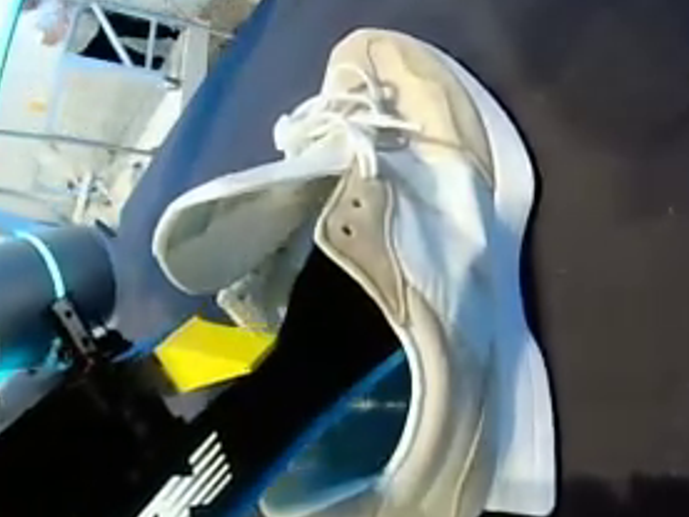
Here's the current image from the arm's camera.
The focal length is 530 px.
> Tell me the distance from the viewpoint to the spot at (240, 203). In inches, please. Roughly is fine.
8 inches
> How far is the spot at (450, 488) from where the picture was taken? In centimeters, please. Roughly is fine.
18 centimeters
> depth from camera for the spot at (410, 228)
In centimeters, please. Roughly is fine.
20 centimeters
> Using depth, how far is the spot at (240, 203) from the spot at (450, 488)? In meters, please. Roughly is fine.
0.13 meters
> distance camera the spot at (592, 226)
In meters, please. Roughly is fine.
0.22 meters
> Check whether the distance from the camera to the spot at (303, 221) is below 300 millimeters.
yep
